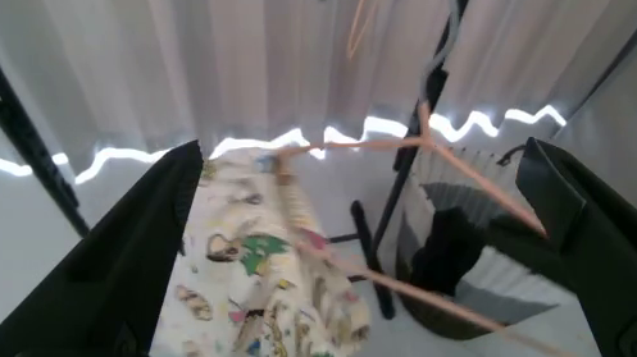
how much farther the spot at pixel (312, 179) is than the spot at pixel (155, 92)	0.22m
dist the spot at pixel (496, 172) to the spot at pixel (155, 92)	1.02m
the spot at pixel (496, 172) camera distance	1.08m
more distant of the spot at pixel (89, 187) / the spot at pixel (527, 91)	the spot at pixel (527, 91)
measured depth of the spot at pixel (369, 159)	1.59m
the spot at pixel (636, 106) depth	1.40m
Euclidean distance the spot at pixel (89, 187) to the spot at pixel (312, 179)	0.74m
